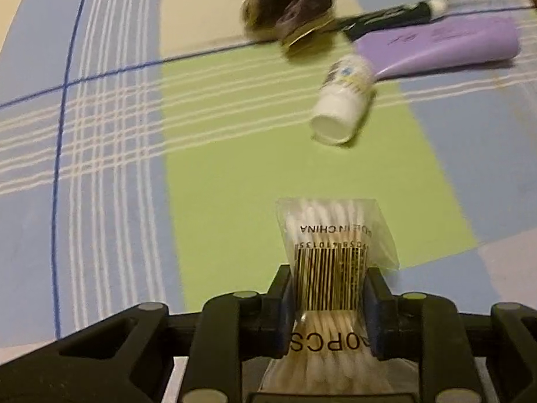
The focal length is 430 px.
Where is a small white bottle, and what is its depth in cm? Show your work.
Pixel: (344, 98)
Edges: (323, 143), (364, 59)
Span in the image = sqrt((364 - 323)^2 + (143 - 59)^2) = 93 px
Actual span: about 5.4 cm
Distance = focal length * actual span / span in the image = 430 * 5.4 / 93 = 25.0 cm
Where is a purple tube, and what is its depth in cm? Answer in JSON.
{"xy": [443, 45], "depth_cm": 26.5}
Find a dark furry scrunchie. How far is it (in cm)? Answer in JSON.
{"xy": [286, 1], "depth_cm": 26.5}
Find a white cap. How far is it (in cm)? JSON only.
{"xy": [438, 7], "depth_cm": 29.7}
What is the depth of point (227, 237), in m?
0.211
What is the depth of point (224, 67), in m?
0.269
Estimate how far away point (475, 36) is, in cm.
26.4
